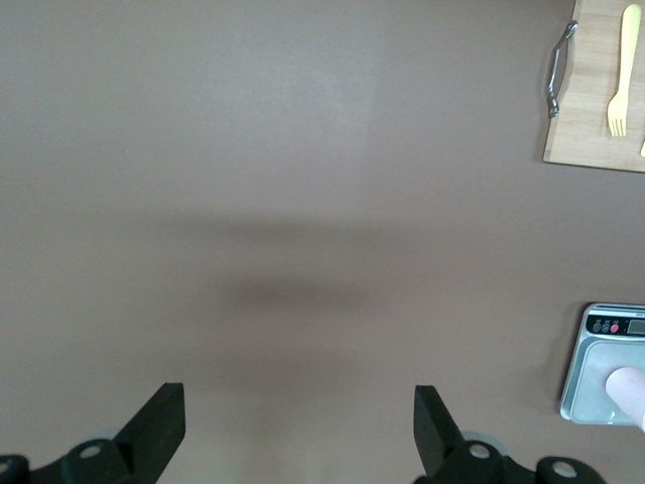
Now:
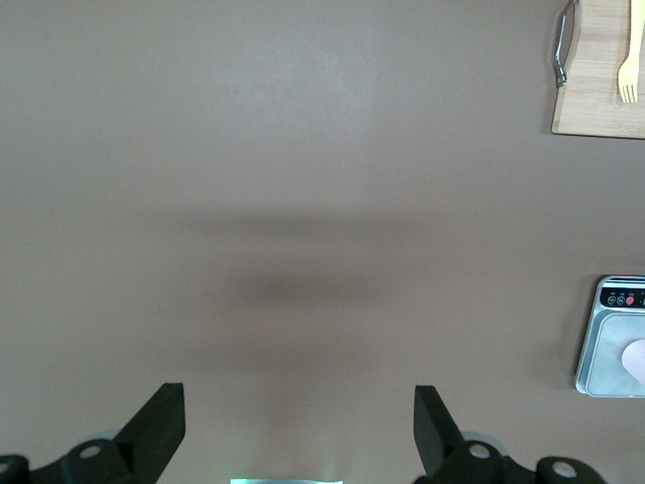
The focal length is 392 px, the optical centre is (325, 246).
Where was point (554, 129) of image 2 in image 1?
[546, 158]
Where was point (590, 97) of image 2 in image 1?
[580, 128]
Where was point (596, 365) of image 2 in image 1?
[580, 391]
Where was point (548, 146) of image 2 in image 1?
[540, 174]
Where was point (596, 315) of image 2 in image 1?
[582, 341]
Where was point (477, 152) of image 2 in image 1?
[470, 177]
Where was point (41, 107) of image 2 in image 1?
[31, 113]
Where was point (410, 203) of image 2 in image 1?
[403, 224]
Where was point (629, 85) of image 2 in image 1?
[618, 119]
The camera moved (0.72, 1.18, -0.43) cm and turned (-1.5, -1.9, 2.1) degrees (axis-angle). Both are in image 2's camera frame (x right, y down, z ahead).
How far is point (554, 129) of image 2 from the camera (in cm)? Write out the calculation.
In image 1: (546, 158)
Lens distortion: small
With the camera's turn undone = (546, 158) rotated by (1.5, 1.9, -2.1) degrees = (561, 137)
Disparity in y = 137 - 129 = 8 px, too small to triangulate
Depth ~ 53.0 cm
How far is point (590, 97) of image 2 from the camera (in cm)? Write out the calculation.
In image 1: (580, 128)
Lens distortion: small
With the camera's turn undone = (580, 128) rotated by (1.5, 1.9, -2.1) degrees = (596, 104)
Disparity in y = 104 - 97 = 7 px, too small to triangulate
Depth ~ 51.8 cm
